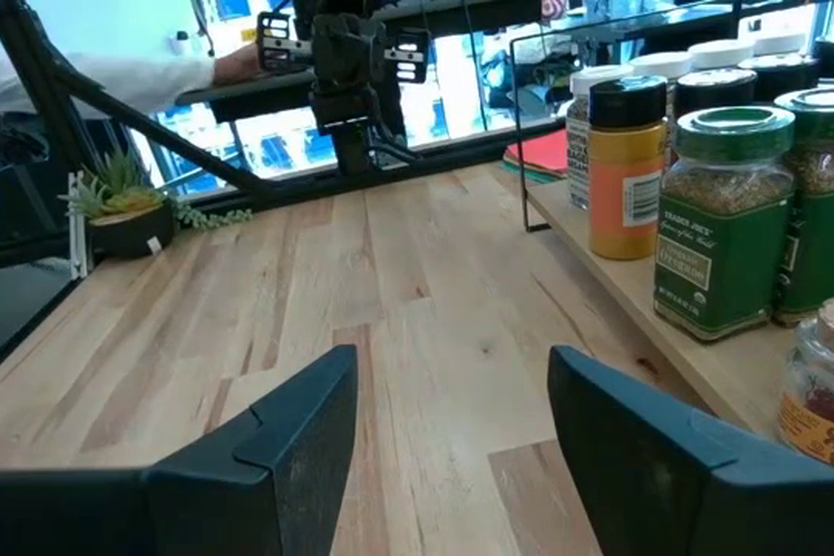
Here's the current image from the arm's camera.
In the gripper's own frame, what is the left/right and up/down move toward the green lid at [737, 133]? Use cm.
Go 12.3 cm right and 4.1 cm up.
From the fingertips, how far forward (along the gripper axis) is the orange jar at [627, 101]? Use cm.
I'd say 21.5 cm.
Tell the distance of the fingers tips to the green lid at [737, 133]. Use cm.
Looks like 17.3 cm.
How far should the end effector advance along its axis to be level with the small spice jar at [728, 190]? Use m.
Roughly 0.120 m.
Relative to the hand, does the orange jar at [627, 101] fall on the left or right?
right
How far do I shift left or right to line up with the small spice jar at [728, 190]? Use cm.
Probably 12.9 cm right.
